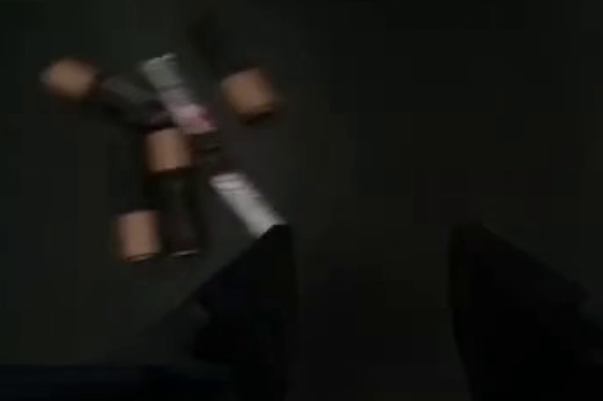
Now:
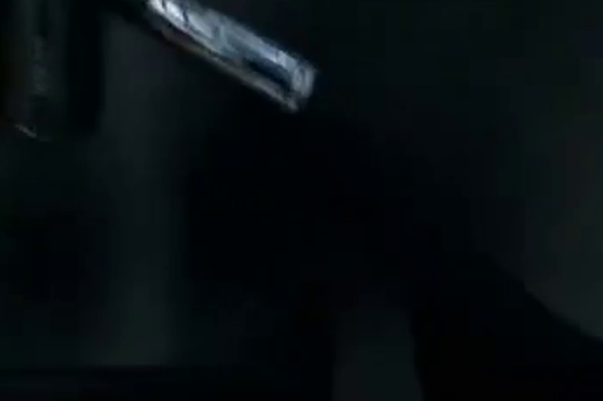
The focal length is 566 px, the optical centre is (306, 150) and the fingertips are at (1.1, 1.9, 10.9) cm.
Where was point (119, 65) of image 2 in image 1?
[213, 216]
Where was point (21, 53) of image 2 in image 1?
[173, 218]
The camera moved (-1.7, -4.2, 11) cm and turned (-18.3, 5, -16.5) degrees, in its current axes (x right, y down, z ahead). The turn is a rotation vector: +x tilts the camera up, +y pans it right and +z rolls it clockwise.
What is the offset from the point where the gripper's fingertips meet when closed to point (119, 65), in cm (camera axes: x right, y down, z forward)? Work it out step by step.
Match in image 1: (213, 216)
Lens distortion: small
Without the rotation = (213, 216) rotated by (18.3, -5, 16.5) degrees = (170, -3)
Parallax in y = -3 - 65 = -68 px
Pixels from centre = -3 - 150 = -153 px
Depth = (focal length * move down - pixels from centre * move ahead) / parallax = (566 * (-4.2) - (-153) * 11) / (-68) = (-2377.2 - (-1683)) / (-68) = -694.2 / (-68) = 10.2 cm
Right of the camera = (x - centre x) * depth / focal length = (119 - 306) * 10.2 / 566 = -3.4 cm
Down from the camera = (y - centre y) * depth / focal length = (65 - 150) * 10.2 / 566 = -1.5 cm
Offset = (right, down, depth) - fingertips = (-3.4, -1.5, 10.2) - (1.1, 1.9, 10.9) = (-4.5, -3.4, -0.7) cm
If I closed now, would that point be between the fingertips? no
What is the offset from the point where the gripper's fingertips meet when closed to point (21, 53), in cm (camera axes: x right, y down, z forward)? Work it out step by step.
Match in image 1: (173, 218)
Lens distortion: small
Without the rotation = (173, 218) rotated by (18.3, -5, 16.5) degrees = (128, -13)
Parallax in x = 128 - 21 = 107 px
Pixels from centre = 128 - 306 = -178 px
Depth = (focal length * move right - pixels from centre * move ahead) / parallax = (566 * (-1.7) - (-178) * 11) / 107 = (-962.2 - (-1958)) / 107 = 995.8 / 107 = 9.3 cm
Right of the camera = (x - centre x) * depth / focal length = (21 - 306) * 9.3 / 566 = -4.7 cm
Down from the camera = (y - centre y) * depth / focal length = (53 - 150) * 9.3 / 566 = -1.6 cm
Offset = (right, down, depth) - fingertips = (-4.7, -1.6, 9.3) - (1.1, 1.9, 10.9) = (-5.8, -3.5, -1.6) cm
If I closed now, would that point be between the fingertips? no
